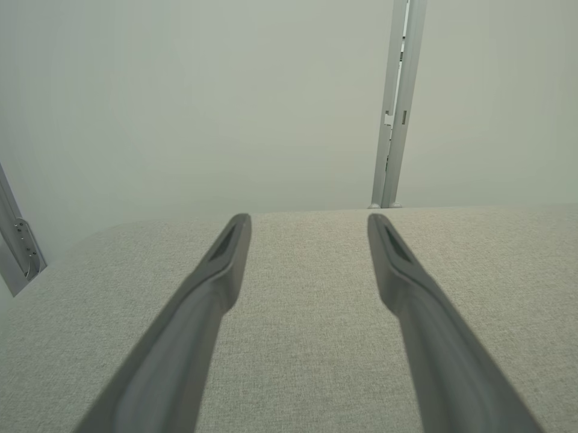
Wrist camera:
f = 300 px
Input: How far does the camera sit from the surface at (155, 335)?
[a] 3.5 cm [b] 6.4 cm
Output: [b] 6.4 cm
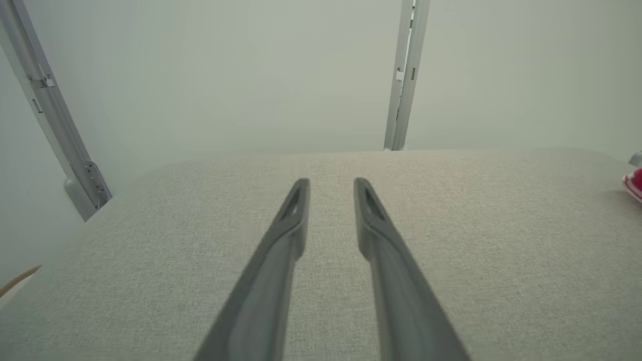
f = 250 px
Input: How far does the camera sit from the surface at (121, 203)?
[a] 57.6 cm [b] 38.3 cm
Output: [b] 38.3 cm
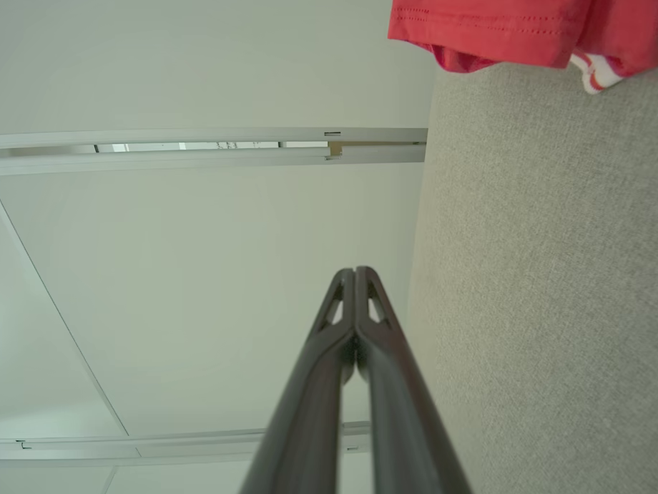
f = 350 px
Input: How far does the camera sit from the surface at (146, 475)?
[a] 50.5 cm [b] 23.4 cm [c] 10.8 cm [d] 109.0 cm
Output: [d] 109.0 cm
